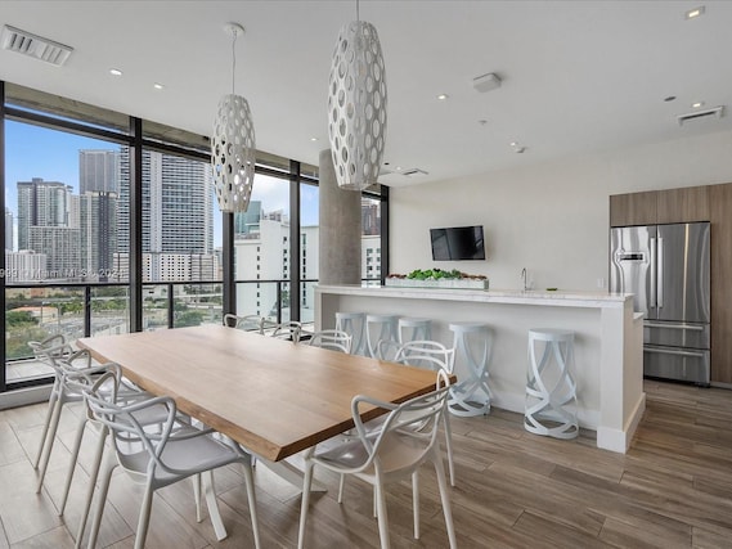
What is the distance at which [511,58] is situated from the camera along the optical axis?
2953 millimetres

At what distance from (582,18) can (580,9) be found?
3.7 inches

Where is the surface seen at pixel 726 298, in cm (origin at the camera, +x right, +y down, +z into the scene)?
(379, 26, 416)

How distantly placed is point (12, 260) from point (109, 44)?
2.23 m

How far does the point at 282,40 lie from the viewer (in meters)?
2.76

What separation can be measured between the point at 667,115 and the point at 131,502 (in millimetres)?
5429

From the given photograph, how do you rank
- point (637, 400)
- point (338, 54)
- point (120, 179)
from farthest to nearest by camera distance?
point (120, 179) → point (637, 400) → point (338, 54)

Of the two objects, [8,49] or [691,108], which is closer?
[8,49]

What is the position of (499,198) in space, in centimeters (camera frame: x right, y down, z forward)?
(213, -121, 633)

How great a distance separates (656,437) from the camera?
2928 mm

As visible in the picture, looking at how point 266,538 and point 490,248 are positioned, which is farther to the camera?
point 490,248

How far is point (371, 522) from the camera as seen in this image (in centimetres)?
197

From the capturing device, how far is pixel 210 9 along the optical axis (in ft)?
8.00

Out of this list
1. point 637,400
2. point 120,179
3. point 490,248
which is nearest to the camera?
point 637,400

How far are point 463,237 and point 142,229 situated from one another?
463 cm

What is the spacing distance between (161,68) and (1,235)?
2.09 m

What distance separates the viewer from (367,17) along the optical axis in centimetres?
251

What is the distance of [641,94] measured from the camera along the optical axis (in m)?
3.52

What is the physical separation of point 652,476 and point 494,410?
4.17 feet

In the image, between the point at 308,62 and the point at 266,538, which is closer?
the point at 266,538

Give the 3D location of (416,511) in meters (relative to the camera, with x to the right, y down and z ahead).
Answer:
(0.23, 1.10, 1.86)

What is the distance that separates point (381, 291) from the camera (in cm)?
403

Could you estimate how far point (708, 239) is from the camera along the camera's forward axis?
4189 mm
